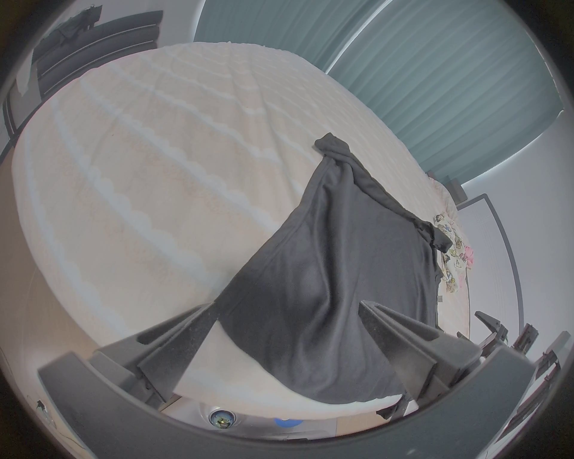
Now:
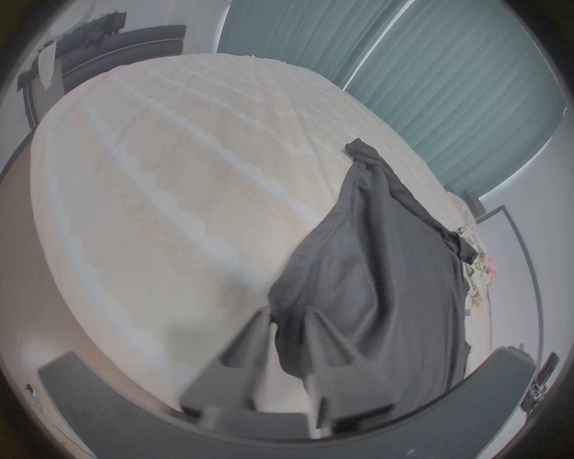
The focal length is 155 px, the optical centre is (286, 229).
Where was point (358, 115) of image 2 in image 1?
[337, 102]
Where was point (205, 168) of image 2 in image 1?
[172, 185]
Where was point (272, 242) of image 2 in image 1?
[234, 250]
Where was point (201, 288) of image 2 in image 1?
[178, 294]
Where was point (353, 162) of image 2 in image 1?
[323, 159]
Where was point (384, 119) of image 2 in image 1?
[368, 103]
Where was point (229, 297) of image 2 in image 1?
[200, 299]
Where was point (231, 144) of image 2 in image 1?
[196, 155]
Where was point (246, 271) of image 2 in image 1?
[212, 277]
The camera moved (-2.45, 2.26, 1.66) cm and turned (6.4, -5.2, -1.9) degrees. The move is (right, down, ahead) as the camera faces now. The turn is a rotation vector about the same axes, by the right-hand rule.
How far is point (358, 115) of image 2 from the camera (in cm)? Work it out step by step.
In image 1: (337, 102)
Lens distortion: too large to triangulate
Estimated depth ≈ 49.2 cm
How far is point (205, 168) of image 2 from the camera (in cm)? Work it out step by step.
In image 1: (172, 185)
Lens distortion: too large to triangulate
Estimated depth ≈ 12.2 cm
